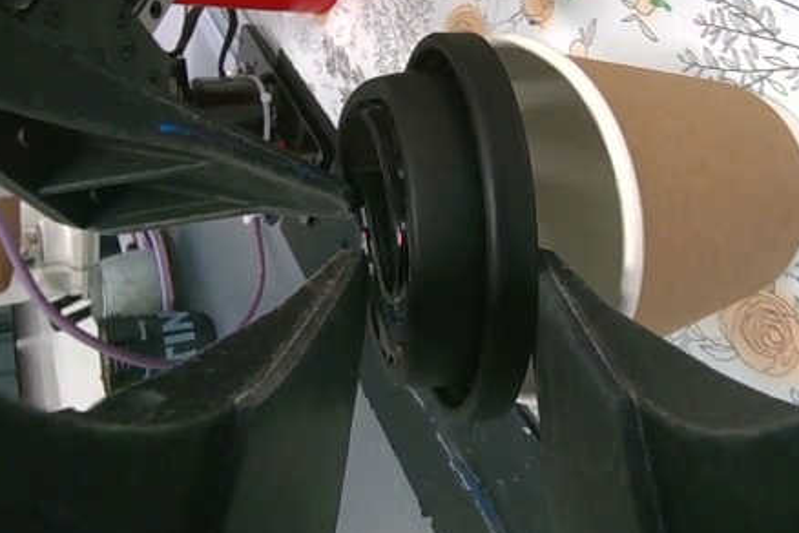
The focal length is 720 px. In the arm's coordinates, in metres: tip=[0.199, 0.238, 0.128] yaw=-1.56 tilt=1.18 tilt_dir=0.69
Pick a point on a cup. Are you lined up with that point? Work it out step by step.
Cup: pixel (681, 187)
Where the gripper would land if lowered straight down: (446, 264)
Gap right in the image ≈ 0.023 m
Gap up in the image ≈ 0.016 m
Image right, in the arm's axes = (cos(yaw), sin(yaw)) = (cos(-1.56), sin(-1.56)) = (0.011, -1.000)
Image up, in the arm's axes = (-sin(yaw), cos(yaw)) = (1.000, 0.011)
Move = gap right × image right + gap up × image up = 0.023 × (0.011, -1.000) + 0.016 × (1.000, 0.011) = (0.016, -0.023) m
New position = tip + move = (0.199, 0.238) + (0.016, -0.023) = (0.215, 0.215) m
Length of the move = √(0.016² + (-0.023)²) = 0.028 m
Lined up (within 0.02 m)? 0.028 ≥ 0.02, so no
